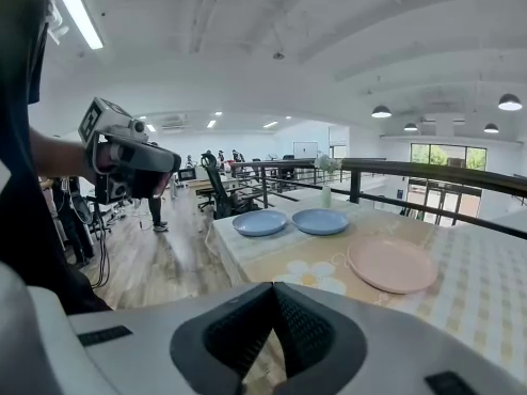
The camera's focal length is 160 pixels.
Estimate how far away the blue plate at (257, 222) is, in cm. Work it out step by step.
Actual size ≈ 24.2 cm
Edges: (233, 223), (286, 223)
Apparent size = 286 - 233 = 53 px
Distance from the camera = focal length * actual size / apparent size = 160 * 24.2 / 53 = 73.1 cm
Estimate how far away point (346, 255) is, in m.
0.465
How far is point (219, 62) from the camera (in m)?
2.478
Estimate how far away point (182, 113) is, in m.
2.810
